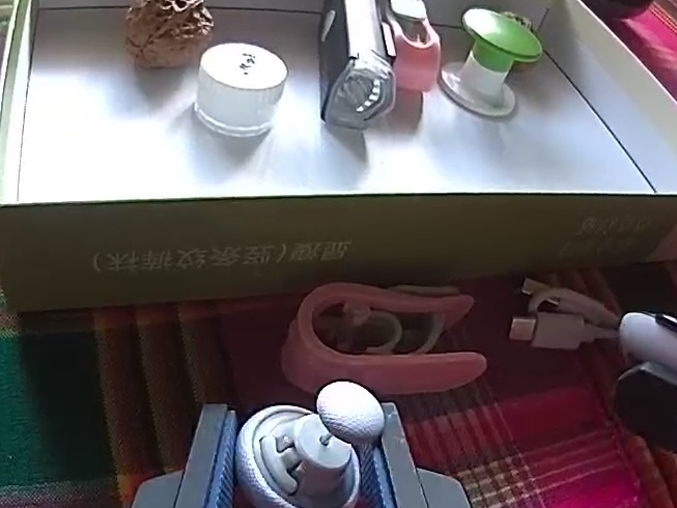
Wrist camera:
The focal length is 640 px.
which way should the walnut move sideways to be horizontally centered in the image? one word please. right
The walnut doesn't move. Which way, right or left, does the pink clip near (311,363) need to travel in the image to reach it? left
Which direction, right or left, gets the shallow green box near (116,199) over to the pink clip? right
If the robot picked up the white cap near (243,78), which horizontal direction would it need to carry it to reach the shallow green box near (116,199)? left
